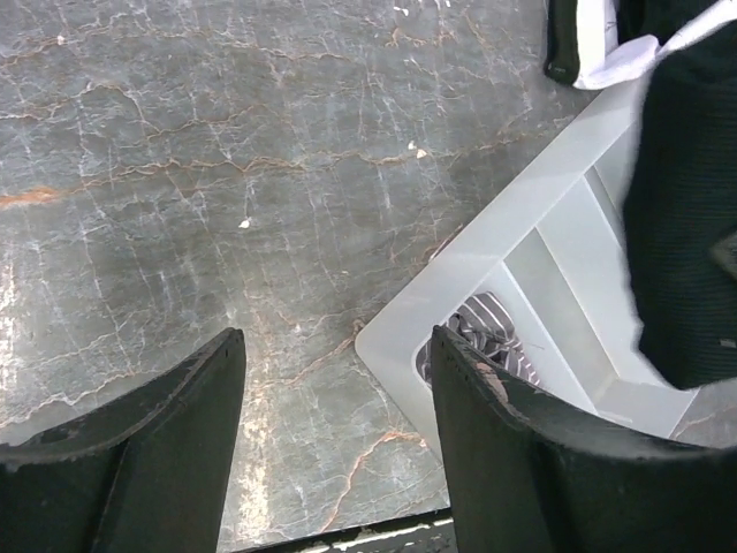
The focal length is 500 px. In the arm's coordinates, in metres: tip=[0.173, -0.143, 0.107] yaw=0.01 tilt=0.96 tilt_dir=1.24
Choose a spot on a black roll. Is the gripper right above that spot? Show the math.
Black roll: at (723, 161)
Spot straight below the gripper: (246, 317)
Error right in the picture ≈ 0.092 m
Error up in the picture ≈ 0.050 m
Picture right, in the arm's axes = (cos(yaw), sin(yaw)) = (cos(0.01), sin(0.01)) = (1.000, 0.010)
Picture up, in the arm's axes = (-sin(yaw), cos(yaw)) = (-0.010, 1.000)
Move = error right × picture right + error up × picture up = 0.092 × (1.000, 0.010) + 0.050 × (-0.010, 1.000) = (0.091, 0.051) m
Goal = tip + move = (0.173, -0.143) + (0.091, 0.051) = (0.264, -0.092) m
Distance to move = √(0.091² + 0.051²) = 0.104 m
Lined up (within 0.02 m)? 0.104 ≥ 0.02, so no
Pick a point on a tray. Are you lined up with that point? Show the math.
Tray: at (538, 247)
Spot straight below the gripper: (246, 317)
Error right in the picture ≈ 0.194 m
Error up in the picture ≈ 0.039 m
Picture right, in the arm's axes = (cos(yaw), sin(yaw)) = (cos(0.01), sin(0.01)) = (1.000, 0.010)
Picture up, in the arm's axes = (-sin(yaw), cos(yaw)) = (-0.010, 1.000)
Move = error right × picture right + error up × picture up = 0.194 × (1.000, 0.010) + 0.039 × (-0.010, 1.000) = (0.194, 0.041) m
Goal = tip + move = (0.173, -0.143) + (0.194, 0.041) = (0.367, -0.102) m
Distance to move = √(0.194² + 0.041²) = 0.198 m
Lined up (within 0.02 m)? 0.198 ≥ 0.02, so no
